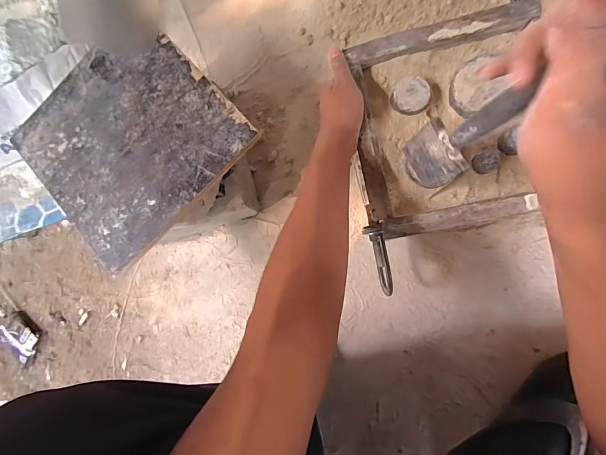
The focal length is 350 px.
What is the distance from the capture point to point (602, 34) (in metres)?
0.143

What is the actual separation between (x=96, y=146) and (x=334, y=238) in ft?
1.066

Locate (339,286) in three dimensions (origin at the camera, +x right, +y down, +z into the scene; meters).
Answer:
(0.033, 0.053, 0.322)

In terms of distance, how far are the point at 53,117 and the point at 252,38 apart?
32.4cm

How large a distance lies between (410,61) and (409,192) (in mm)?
164

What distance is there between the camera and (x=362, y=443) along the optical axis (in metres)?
0.532

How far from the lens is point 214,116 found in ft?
1.352

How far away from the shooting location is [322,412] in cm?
53.7

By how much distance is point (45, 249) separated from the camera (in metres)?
0.618

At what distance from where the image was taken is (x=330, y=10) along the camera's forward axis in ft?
1.846

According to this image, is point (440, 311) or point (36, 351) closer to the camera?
point (440, 311)

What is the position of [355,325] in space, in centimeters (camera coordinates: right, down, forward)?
(8.1, 15.2, 54.6)

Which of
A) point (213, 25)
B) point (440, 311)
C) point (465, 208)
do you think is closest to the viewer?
point (465, 208)

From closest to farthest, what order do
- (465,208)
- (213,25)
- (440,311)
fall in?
(465,208) < (440,311) < (213,25)

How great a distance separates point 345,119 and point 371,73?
0.101 m

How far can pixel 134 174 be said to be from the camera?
1.382 ft

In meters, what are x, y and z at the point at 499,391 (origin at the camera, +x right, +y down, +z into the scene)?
(0.286, 0.238, 0.519)

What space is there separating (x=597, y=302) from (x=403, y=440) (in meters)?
0.425

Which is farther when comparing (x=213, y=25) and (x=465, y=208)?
(x=213, y=25)

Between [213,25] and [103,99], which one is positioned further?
[213,25]

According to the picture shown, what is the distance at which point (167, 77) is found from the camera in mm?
424

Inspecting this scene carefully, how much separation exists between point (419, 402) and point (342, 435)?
0.417ft

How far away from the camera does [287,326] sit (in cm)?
25.2
